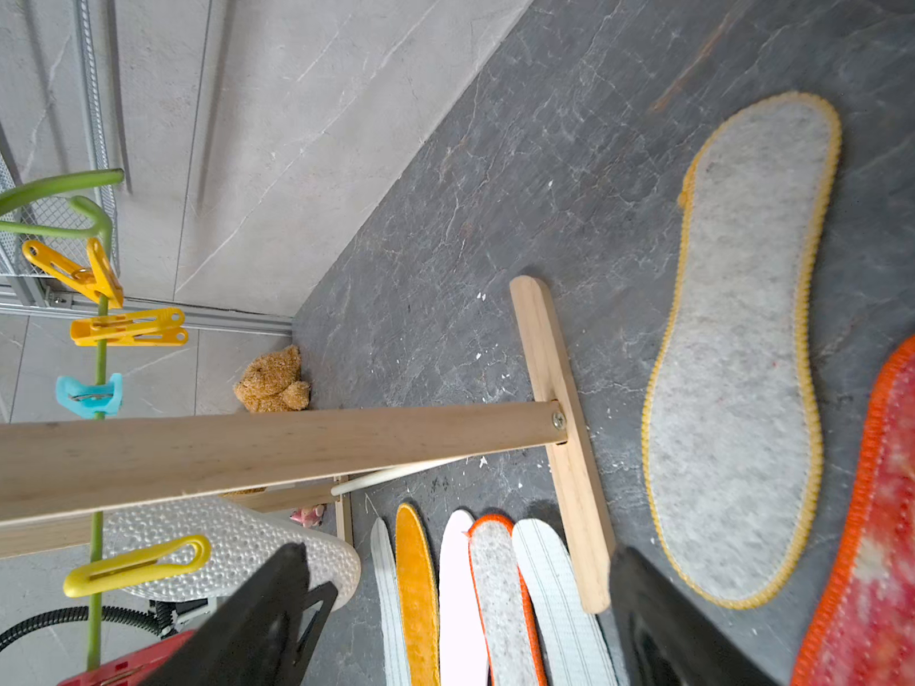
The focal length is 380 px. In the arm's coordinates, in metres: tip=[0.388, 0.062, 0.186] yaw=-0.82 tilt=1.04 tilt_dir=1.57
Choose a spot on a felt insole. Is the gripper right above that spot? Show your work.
Felt insole: pixel (732, 439)
Spot straight below the gripper: (716, 489)
Gap right in the image: about 0.010 m
Gap up in the image: about 0.024 m
Image right, in the arm's axes = (cos(yaw), sin(yaw)) = (cos(-0.82), sin(-0.82)) = (0.682, -0.731)
Image up, in the arm's axes = (-sin(yaw), cos(yaw)) = (0.731, 0.682)
Move = gap right * image right + gap up * image up = 0.010 * (0.682, -0.731) + 0.024 * (0.731, 0.682) = (0.024, 0.009) m
New position = tip + move = (0.388, 0.062) + (0.024, 0.009) = (0.412, 0.071) m
Length of the move = sqrt(0.024^2 + 0.009^2) = 0.026 m
Lined up (within 0.02 m)? 0.026 >= 0.02, so no
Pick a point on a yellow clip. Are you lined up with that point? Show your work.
Yellow clip: pixel (134, 567)
Spot straight below the gripper: (716, 489)
Gap right in the image: about -0.169 m
Gap up in the image: about -0.034 m
Image right, in the arm's axes = (cos(yaw), sin(yaw)) = (cos(-0.82), sin(-0.82)) = (0.682, -0.731)
Image up, in the arm's axes = (-sin(yaw), cos(yaw)) = (0.731, 0.682)
Move = gap right * image right + gap up * image up = -0.169 * (0.682, -0.731) + (-0.034) * (0.731, 0.682) = (-0.140, 0.100) m
New position = tip + move = (0.388, 0.062) + (-0.140, 0.100) = (0.248, 0.162) m
Length of the move = sqrt((-0.140)^2 + 0.100^2) = 0.172 m
Lined up (within 0.02 m)? 0.172 >= 0.02, so no
